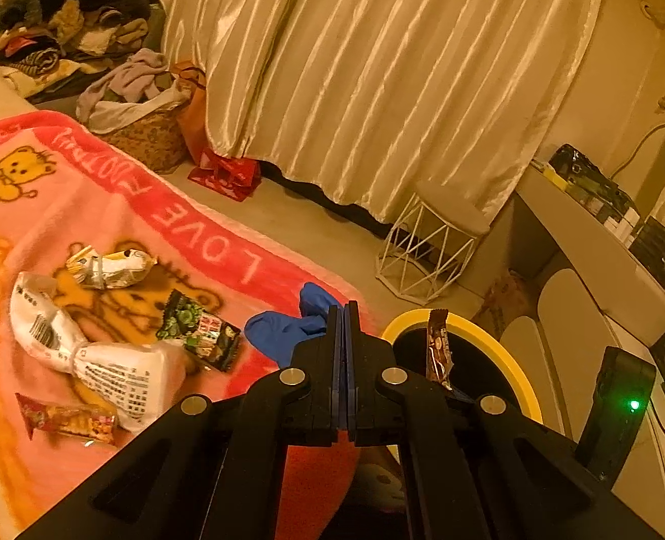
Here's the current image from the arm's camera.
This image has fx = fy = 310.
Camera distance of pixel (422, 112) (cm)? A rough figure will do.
118 cm
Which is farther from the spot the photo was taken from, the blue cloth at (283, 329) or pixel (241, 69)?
pixel (241, 69)
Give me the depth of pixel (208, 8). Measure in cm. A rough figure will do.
105 cm
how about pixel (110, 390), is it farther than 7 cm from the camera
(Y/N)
Y
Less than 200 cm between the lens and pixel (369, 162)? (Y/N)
Y
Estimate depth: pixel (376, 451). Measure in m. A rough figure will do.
0.28 m
